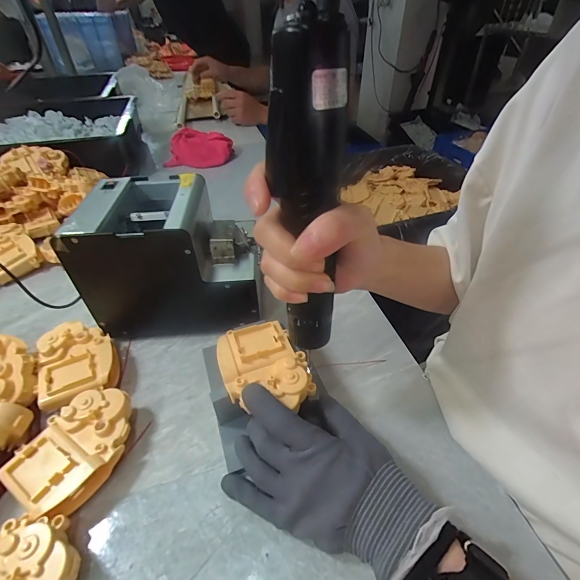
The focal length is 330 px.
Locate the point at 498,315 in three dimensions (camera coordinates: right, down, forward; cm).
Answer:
(15.6, 1.9, 25.0)

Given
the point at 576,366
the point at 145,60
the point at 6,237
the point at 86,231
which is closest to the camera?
the point at 576,366

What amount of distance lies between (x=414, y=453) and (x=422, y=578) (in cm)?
10.7

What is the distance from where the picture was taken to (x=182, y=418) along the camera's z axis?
322 millimetres

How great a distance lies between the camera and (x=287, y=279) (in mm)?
211

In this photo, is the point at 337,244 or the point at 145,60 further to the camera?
the point at 145,60

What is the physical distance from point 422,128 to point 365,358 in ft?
7.939

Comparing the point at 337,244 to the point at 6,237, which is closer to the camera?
the point at 337,244

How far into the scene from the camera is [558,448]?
0.214 meters

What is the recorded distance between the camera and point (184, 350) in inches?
15.11

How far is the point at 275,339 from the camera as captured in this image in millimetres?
317

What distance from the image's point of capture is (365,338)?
37.9 centimetres

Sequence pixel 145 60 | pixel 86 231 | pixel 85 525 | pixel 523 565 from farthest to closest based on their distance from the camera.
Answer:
1. pixel 145 60
2. pixel 86 231
3. pixel 85 525
4. pixel 523 565

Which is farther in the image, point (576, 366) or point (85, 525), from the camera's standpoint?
point (85, 525)

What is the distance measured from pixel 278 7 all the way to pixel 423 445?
1.257 meters

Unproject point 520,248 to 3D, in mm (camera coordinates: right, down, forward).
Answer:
(163, -29, 234)

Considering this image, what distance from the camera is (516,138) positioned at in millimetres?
247

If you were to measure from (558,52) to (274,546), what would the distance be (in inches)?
15.49

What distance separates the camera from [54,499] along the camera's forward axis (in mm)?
246

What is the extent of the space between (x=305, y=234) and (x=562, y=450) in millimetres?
212

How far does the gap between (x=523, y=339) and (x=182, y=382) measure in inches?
12.08

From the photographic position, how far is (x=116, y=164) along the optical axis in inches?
30.68

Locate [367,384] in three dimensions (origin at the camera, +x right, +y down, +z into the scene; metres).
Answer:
(0.080, 0.098, 0.346)
